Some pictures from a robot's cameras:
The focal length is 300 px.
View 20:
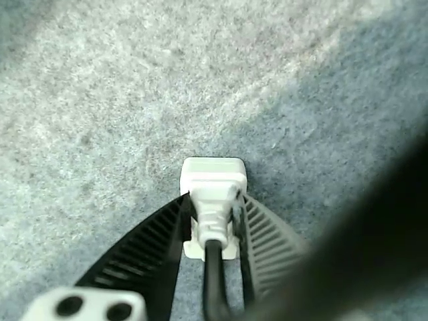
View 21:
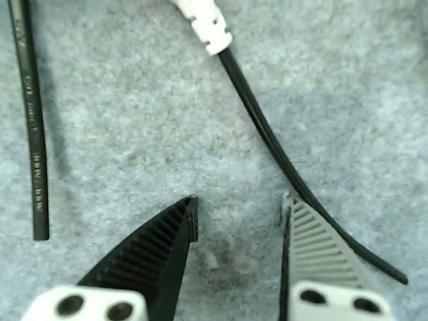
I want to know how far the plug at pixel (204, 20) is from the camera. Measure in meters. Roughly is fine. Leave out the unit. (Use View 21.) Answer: 0.09
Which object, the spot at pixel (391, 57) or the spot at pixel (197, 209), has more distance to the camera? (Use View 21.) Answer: spot at pixel (197, 209)
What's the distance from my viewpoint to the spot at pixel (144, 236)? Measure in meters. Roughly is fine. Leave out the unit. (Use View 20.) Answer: 0.10
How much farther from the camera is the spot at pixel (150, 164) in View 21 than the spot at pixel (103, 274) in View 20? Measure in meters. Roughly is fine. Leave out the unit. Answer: 0.03
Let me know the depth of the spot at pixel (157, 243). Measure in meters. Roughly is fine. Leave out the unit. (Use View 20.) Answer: 0.10
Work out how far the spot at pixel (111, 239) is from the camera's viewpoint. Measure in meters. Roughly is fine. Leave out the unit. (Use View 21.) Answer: 0.13
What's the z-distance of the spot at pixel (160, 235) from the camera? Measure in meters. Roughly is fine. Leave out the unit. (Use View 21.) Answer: 0.10
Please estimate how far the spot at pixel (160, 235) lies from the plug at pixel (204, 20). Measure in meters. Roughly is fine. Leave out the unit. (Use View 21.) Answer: 0.07
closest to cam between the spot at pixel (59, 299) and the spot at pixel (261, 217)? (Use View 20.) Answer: spot at pixel (59, 299)
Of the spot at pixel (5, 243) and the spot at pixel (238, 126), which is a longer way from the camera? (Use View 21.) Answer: spot at pixel (5, 243)
